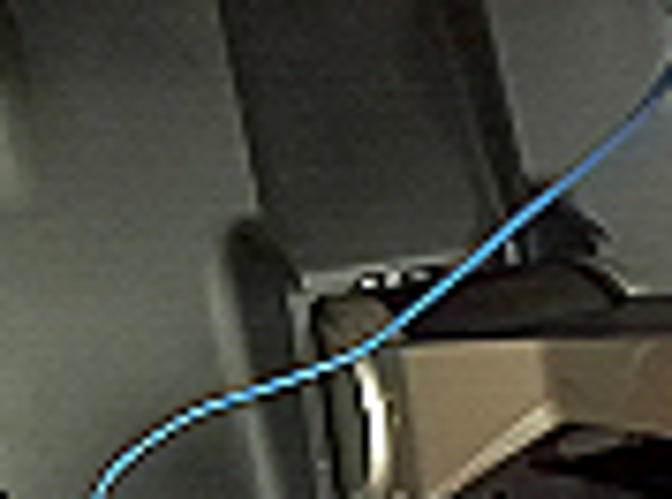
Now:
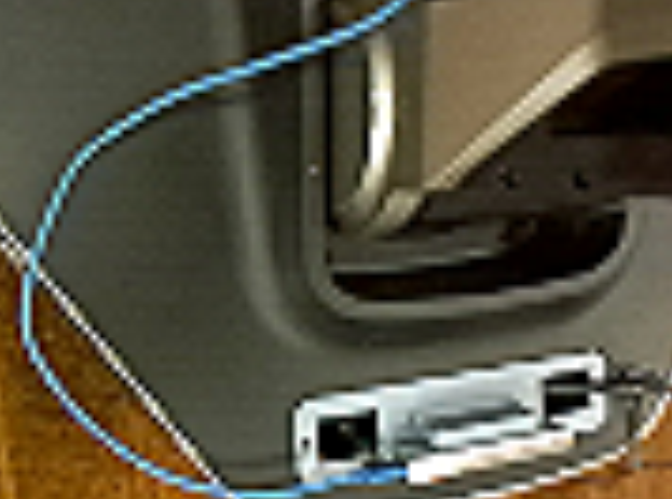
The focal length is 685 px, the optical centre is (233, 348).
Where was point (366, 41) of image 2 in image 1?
[354, 367]
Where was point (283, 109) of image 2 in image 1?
[289, 414]
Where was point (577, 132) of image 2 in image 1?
[553, 469]
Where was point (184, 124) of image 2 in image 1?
[202, 439]
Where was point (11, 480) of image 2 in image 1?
out of view
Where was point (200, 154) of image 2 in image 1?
[217, 455]
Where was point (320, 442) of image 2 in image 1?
out of view
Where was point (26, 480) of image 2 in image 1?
out of view
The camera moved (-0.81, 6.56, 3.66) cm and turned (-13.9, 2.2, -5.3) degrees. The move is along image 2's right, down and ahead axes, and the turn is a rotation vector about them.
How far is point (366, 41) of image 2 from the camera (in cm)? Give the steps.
Same point in image 1: (354, 367)
Lens distortion: small
Without the rotation = (354, 367) rotated by (13.9, -2.2, 5.3) degrees = (335, 209)
Disparity in y = 209 - 41 = 168 px
Pixels from centre = 209 - 348 = -139 px
Depth = (focal length * move down - pixels from centre * move ahead) / disparity = (685 * 6.56 - (-139) * 3.66) / 168 = (4493.6 - (-508.74)) / 168 = 5002.34 / 168 = 29.8 cm
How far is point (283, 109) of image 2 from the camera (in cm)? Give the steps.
Same point in image 1: (289, 414)
Lens distortion: small
Without the rotation = (289, 414) rotated by (13.9, -2.2, 5.3) degrees = (264, 251)
Disparity in y = 251 - 109 = 142 px
Pixels from centre = 251 - 348 = -97 px
Depth = (focal length * move down - pixels from centre * move ahead) / disparity = (685 * 6.56 - (-97) * 3.66) / 142 = (4493.6 - (-355.02)) / 142 = 4848.62 / 142 = 34.1 cm
